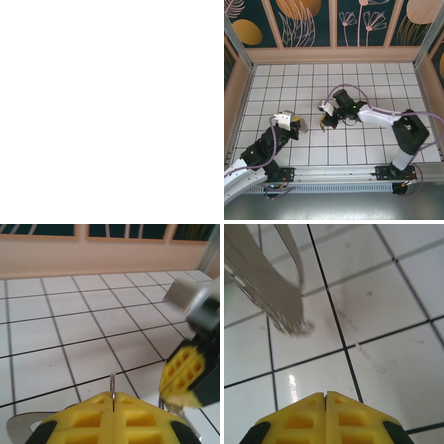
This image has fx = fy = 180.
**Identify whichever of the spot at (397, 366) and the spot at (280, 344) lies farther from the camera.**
the spot at (280, 344)

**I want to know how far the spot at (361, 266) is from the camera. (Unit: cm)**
26.2 centimeters

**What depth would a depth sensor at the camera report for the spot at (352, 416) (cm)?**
7.1 centimeters

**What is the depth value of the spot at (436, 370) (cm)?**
18.8 centimeters

